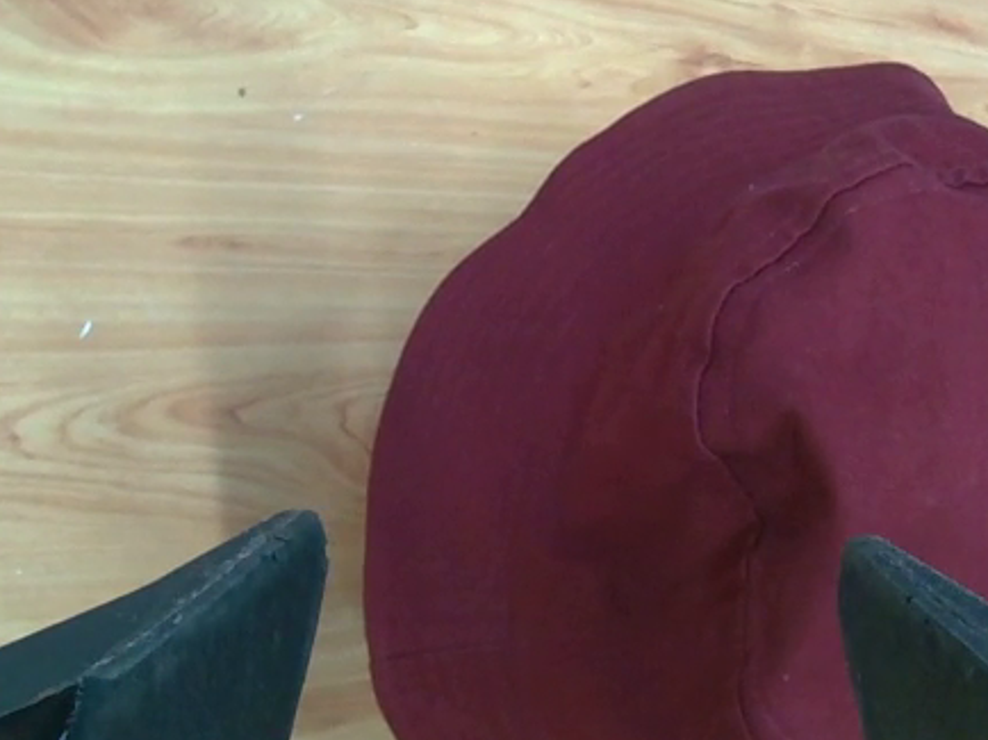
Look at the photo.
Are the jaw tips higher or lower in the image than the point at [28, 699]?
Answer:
higher
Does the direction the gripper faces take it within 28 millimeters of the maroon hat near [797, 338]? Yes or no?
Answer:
no
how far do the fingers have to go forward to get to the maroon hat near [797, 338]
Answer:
5.8 centimeters
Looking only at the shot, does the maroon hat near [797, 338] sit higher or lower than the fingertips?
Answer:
higher
